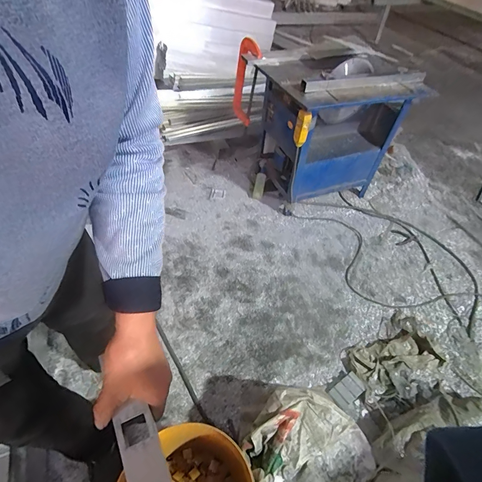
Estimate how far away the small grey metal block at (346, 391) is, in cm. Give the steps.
Edge pixels: (359, 378), (335, 402)
Real size ≈ 12.1 cm
Size in pixels = √((359 − 335)² + (402 − 378)²) = 34 px
Focal length ≈ 320 px
Depth = focal length × real size / size in pixels = 320 × 12.1 / 34 = 113.9 cm
